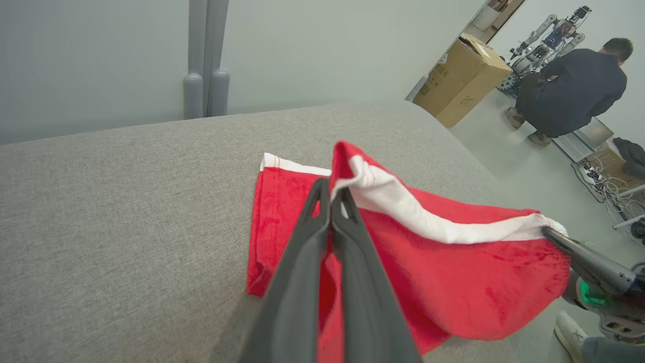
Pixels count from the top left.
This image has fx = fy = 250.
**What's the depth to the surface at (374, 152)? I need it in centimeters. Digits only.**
36.3

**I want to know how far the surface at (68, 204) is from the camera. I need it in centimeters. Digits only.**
17.6

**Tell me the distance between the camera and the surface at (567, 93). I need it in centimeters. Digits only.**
149.3

